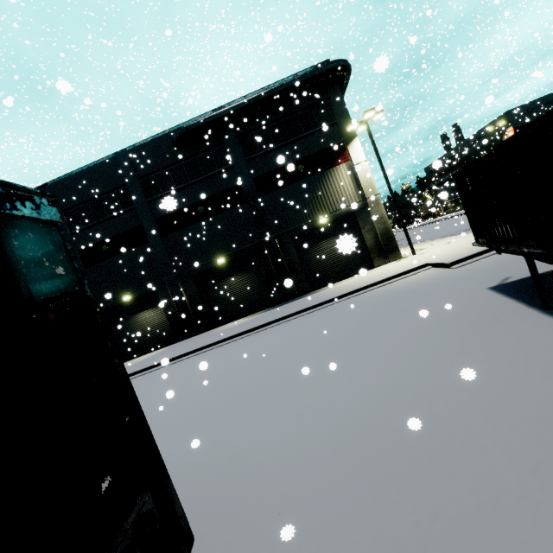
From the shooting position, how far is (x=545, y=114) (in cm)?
404

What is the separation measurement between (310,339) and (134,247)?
1692 centimetres

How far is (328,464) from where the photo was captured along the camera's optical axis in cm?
399

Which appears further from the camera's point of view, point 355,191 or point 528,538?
point 355,191

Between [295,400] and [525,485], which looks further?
[295,400]

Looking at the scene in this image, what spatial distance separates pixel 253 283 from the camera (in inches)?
832

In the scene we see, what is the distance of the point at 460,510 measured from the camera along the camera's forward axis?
2.77 meters

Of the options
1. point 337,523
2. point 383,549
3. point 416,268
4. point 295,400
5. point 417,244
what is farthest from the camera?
point 417,244

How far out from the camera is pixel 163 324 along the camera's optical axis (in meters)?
21.7

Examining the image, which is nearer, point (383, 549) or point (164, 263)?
point (383, 549)

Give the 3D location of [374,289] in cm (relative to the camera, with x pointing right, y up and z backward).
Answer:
(509, -69, -1434)

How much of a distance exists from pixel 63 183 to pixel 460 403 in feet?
88.8

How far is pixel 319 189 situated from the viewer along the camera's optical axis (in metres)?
20.1

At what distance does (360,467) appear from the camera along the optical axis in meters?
3.72

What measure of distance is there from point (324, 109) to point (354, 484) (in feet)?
72.7

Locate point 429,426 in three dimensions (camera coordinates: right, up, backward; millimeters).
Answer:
(2198, -2149, -3963)

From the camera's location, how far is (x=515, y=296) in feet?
23.4

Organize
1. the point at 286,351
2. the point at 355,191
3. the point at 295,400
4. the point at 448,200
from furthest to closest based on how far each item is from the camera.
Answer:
the point at 448,200 > the point at 355,191 > the point at 286,351 > the point at 295,400

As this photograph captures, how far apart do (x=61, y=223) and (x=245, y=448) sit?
4833 mm

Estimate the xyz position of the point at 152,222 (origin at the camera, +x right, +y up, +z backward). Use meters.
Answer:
(-9.29, 4.05, -20.72)

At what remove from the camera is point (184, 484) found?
479 centimetres

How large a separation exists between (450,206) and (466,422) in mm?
63728

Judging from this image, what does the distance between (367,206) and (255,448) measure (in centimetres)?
1839
